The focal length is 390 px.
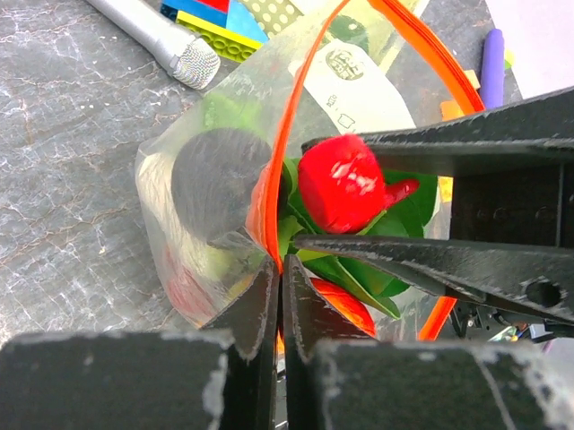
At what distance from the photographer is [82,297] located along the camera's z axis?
1.030 feet

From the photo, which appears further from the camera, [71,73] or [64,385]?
[71,73]

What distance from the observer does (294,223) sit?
0.542ft

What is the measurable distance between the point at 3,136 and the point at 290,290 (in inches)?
12.64

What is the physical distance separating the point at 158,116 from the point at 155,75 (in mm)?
43

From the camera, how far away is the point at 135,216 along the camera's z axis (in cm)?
34.7

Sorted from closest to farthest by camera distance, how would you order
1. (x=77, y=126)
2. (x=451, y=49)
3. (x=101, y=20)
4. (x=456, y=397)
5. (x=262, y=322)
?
(x=456, y=397), (x=262, y=322), (x=77, y=126), (x=101, y=20), (x=451, y=49)

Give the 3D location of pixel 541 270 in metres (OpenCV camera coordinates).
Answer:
(0.075, 0.017, 0.114)

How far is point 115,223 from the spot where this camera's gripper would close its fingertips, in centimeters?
24.0

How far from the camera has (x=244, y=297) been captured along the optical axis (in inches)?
4.01

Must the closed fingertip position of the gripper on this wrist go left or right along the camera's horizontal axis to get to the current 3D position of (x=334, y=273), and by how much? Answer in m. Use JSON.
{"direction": "right", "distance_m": 0.026}

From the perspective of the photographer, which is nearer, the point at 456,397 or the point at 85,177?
the point at 456,397

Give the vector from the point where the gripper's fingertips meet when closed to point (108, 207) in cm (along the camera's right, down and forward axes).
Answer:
(-15.4, -2.6, 18.9)

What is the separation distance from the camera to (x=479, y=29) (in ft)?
2.213

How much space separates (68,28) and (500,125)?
1.258 ft

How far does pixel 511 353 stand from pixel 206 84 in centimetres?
41.6

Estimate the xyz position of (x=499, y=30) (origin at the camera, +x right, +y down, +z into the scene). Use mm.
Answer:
(362, -315, 657)

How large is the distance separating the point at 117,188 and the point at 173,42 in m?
0.142

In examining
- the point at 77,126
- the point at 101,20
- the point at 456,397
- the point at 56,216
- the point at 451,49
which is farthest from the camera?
the point at 451,49

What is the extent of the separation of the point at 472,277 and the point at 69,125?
1.126 ft

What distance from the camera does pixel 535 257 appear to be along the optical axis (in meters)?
0.115

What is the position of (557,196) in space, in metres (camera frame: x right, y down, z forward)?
(0.096, -0.006, 0.136)

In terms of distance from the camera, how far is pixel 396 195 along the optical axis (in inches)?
5.18

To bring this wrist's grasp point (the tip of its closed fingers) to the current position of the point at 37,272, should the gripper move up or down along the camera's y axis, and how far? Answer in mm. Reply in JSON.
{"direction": "down", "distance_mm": 27}

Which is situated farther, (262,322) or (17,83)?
(17,83)

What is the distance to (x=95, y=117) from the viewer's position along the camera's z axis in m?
0.348

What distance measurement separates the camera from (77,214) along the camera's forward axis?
1.067ft
